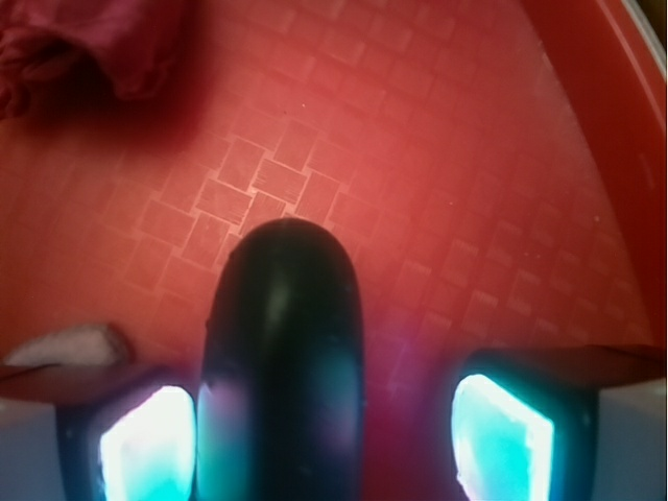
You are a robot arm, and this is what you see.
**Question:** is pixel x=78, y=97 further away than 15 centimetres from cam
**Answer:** no

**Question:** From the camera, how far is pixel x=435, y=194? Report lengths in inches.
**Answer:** 3.0 inches

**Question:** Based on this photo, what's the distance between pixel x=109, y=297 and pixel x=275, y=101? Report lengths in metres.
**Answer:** 0.052 metres

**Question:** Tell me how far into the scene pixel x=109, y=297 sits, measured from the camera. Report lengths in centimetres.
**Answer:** 6.5 centimetres

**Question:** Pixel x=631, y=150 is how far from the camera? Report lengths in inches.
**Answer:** 2.9 inches

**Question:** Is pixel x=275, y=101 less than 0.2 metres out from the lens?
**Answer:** yes

